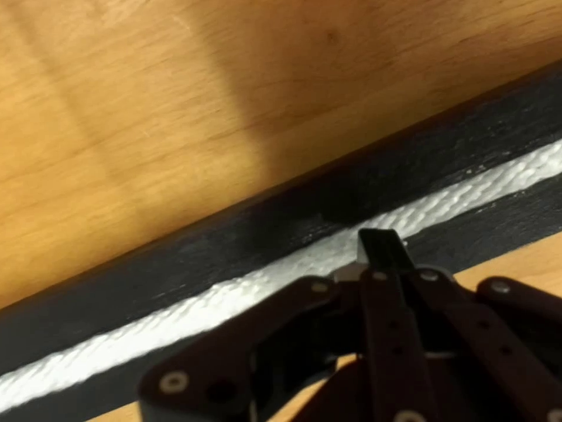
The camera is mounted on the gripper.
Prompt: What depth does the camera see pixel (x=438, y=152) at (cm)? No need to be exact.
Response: Approx. 17cm.

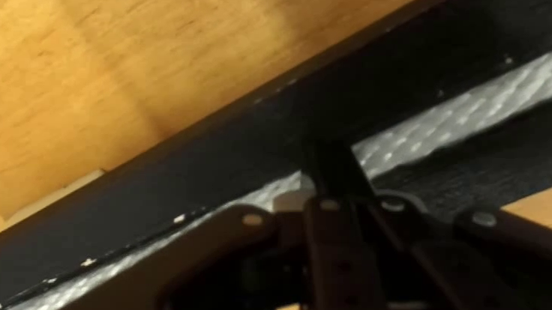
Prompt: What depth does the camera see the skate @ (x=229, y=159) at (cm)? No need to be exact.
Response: Approx. 18cm.

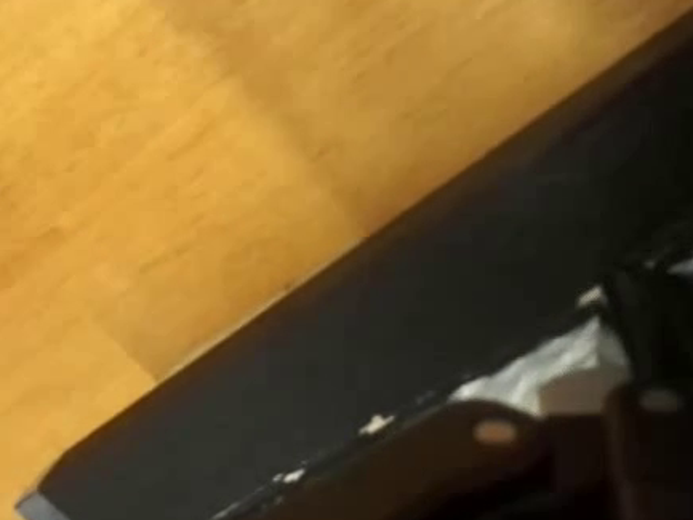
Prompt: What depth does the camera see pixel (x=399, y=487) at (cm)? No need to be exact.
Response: Approx. 11cm.

